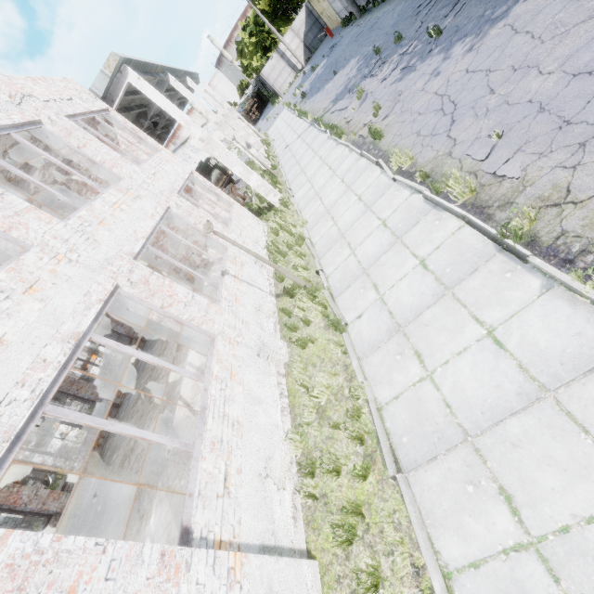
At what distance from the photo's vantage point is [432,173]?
6.72 m

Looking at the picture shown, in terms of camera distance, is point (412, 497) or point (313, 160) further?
point (313, 160)

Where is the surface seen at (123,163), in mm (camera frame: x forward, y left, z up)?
(8594, 5009, 3854)

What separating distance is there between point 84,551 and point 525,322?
5362 mm

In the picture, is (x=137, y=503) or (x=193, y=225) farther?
(x=193, y=225)

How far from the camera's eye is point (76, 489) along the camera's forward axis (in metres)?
11.2

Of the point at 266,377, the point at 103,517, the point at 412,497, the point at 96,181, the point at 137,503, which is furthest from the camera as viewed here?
the point at 96,181

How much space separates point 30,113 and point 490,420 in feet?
37.9

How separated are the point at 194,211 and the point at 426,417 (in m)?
8.78

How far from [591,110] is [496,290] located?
317 centimetres

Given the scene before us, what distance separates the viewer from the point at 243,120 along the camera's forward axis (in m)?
29.8

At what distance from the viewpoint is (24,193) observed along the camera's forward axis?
998 centimetres

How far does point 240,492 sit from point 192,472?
2.57 feet

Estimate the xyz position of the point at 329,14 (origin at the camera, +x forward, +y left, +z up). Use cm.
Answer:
(3106, -345, 2956)

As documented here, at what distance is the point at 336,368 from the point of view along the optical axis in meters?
5.96

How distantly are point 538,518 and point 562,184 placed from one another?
4285mm

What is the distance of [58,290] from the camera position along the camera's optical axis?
15.3ft

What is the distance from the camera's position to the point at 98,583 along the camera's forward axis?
2703 mm

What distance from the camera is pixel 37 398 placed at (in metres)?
3.51

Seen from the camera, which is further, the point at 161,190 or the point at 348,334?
the point at 161,190

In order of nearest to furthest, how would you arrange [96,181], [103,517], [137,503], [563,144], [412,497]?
[412,497] → [563,144] → [137,503] → [103,517] → [96,181]

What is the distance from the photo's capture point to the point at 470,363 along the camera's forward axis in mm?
4031

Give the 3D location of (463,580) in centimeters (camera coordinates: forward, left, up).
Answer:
(302, -169, -288)
